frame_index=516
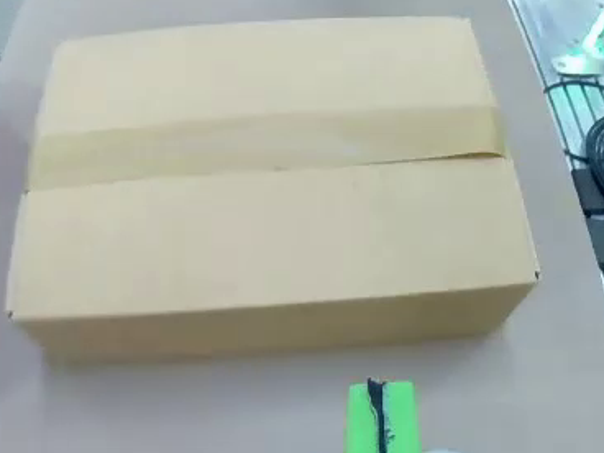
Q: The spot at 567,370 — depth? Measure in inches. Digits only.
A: 17.2
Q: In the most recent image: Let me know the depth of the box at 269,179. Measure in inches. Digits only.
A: 15.8
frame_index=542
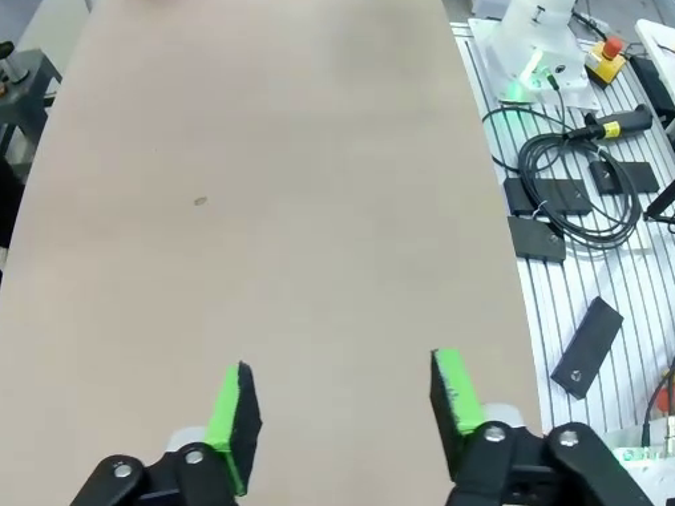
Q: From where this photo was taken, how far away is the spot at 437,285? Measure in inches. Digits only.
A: 19.9
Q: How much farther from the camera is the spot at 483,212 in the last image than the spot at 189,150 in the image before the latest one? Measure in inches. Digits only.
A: 5.3
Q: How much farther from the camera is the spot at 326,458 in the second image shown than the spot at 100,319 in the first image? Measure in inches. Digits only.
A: 2.6
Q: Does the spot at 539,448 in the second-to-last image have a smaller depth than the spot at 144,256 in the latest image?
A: yes
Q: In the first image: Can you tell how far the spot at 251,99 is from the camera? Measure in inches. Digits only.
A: 17.1
